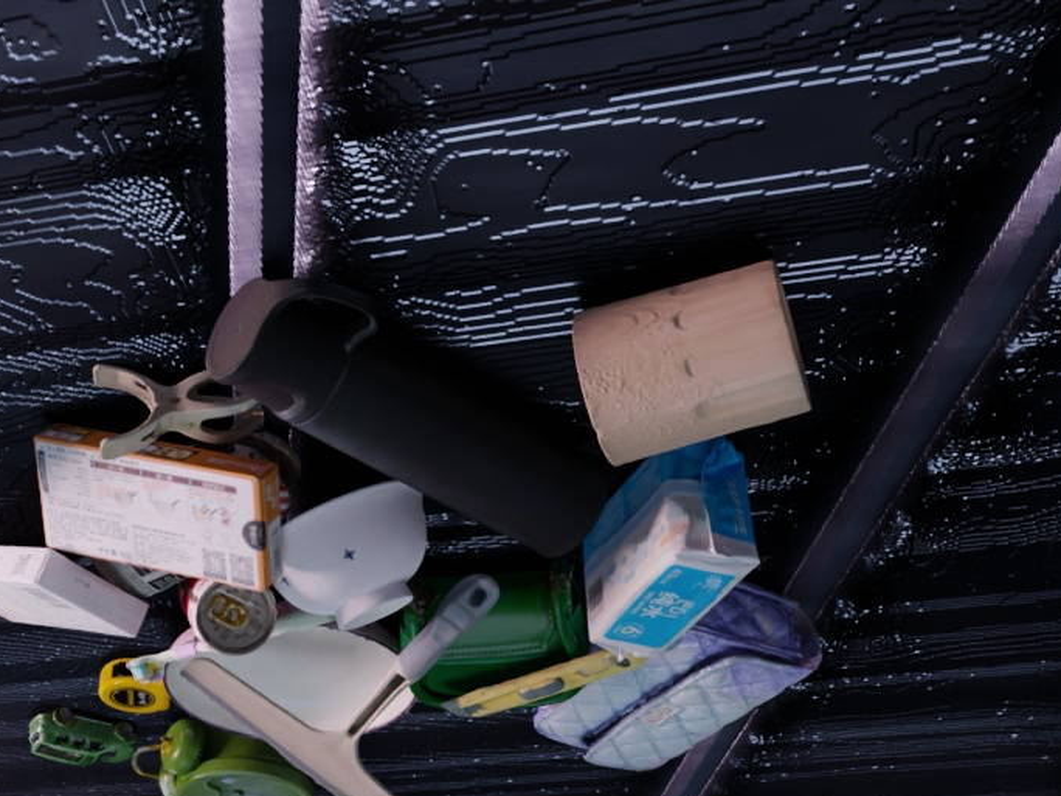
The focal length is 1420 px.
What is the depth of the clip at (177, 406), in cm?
81.4
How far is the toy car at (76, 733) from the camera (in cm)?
119.7
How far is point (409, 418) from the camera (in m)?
0.75
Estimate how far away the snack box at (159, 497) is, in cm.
83.9
